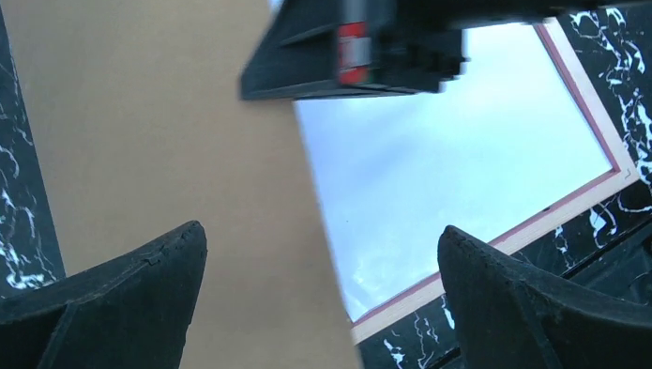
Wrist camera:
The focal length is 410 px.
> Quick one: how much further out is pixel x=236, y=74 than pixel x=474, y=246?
about 9.5 centimetres
